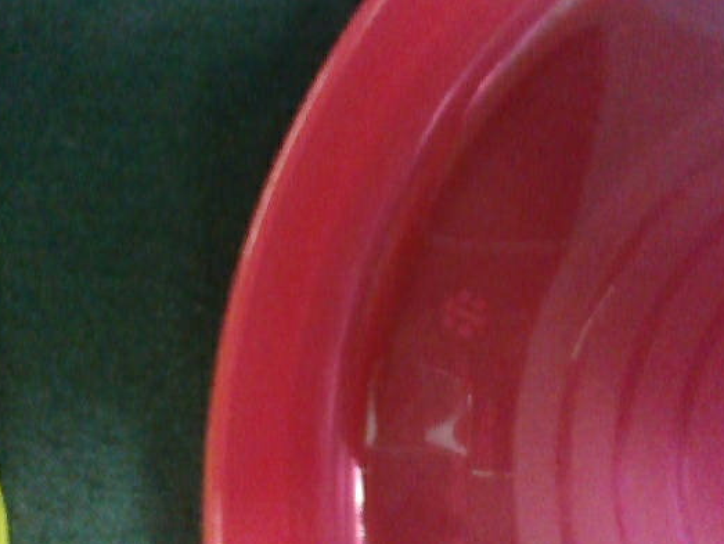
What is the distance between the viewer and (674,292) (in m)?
0.107

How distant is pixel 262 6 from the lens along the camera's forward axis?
0.109 m

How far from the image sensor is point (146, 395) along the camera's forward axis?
0.356 ft

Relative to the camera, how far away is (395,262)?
10.5 cm

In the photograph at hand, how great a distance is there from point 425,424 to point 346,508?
0.014 m

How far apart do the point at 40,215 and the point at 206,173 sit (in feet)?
0.073

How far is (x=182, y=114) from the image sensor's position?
0.356 ft

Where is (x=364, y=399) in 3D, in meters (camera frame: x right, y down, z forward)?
(0.000, 0.016, 0.106)

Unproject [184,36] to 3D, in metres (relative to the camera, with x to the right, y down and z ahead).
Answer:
(-0.023, -0.030, 0.108)

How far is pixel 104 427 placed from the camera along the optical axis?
0.356 ft

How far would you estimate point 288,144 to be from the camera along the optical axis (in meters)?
0.089

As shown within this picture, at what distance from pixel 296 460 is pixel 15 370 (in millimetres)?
39

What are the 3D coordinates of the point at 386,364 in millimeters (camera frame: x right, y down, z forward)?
(3, 12, 106)

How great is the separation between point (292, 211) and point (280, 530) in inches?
1.45

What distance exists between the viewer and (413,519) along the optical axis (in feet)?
0.350

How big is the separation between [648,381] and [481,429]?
0.022 m

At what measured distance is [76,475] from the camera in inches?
4.27
